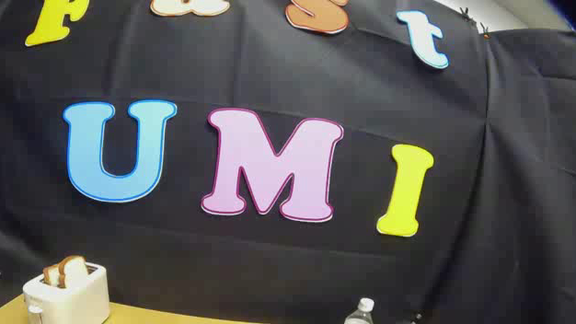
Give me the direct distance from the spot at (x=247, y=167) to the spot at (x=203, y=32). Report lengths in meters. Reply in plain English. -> The distance is about 0.484 meters.
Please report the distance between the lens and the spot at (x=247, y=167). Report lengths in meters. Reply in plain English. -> It's about 0.796 meters away.
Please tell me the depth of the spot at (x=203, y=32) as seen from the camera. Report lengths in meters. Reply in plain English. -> That's 0.803 meters.
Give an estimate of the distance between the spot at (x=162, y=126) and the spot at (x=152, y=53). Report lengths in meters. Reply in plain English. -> Around 0.264 meters, point to point.
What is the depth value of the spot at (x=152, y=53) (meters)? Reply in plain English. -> The spot at (x=152, y=53) sits about 0.767 meters away.
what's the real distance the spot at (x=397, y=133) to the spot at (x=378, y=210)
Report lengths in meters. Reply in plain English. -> Just about 0.276 meters.
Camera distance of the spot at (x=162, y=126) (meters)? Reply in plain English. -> About 0.757 meters from the camera.
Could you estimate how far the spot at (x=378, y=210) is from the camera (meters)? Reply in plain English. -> About 0.875 meters from the camera.
